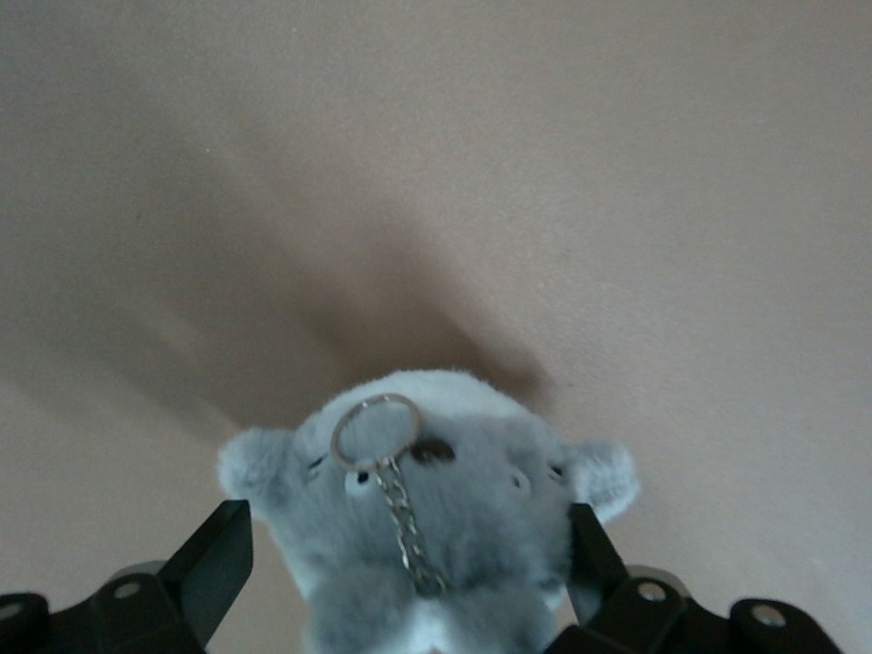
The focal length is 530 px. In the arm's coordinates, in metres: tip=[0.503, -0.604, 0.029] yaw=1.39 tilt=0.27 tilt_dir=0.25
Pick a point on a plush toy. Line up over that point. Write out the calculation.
Plush toy: pixel (413, 504)
Going straight down, the gripper lands at: (401, 463)
Offset right in the image ≈ 0.002 m
Offset up in the image ≈ 0.030 m, ignoring height (the point only appears below the landing spot because of the viewpoint)
Image right, in the arm's axes = (cos(yaw), sin(yaw)) = (cos(1.39), sin(1.39)) = (0.180, 0.984)
Image up, in the arm's axes = (-sin(yaw), cos(yaw)) = (-0.984, 0.180)
Move = offset right * image right + offset up * image up = 0.002 * (0.180, 0.984) + 0.030 * (-0.984, 0.180) = (-0.029, 0.007) m
Target = tip + move = (0.503, -0.604) + (-0.029, 0.007) = (0.474, -0.597) m
Distance to move = sqrt((-0.029)^2 + 0.007^2) = 0.030 m
Lined up to begin with (within 0.02 m)? 0.030 >= 0.02, so no
